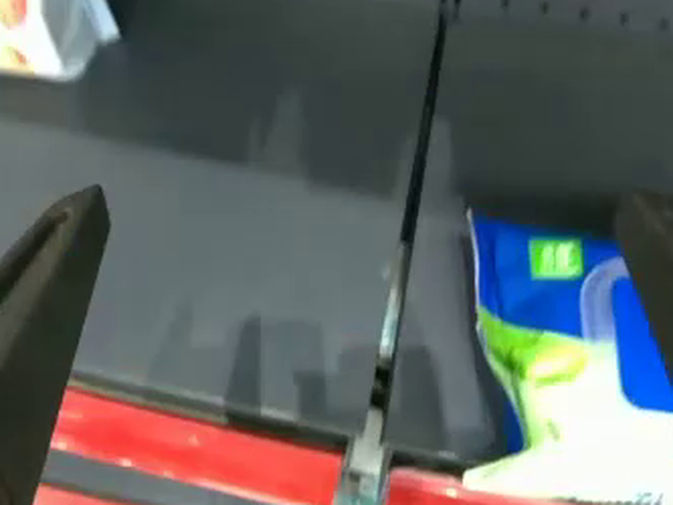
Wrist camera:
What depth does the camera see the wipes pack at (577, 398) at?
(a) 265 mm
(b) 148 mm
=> (a)
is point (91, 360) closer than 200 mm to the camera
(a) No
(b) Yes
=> (a)
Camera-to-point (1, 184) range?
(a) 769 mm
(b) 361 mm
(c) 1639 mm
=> (b)
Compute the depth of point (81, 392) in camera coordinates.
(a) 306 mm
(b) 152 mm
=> (a)
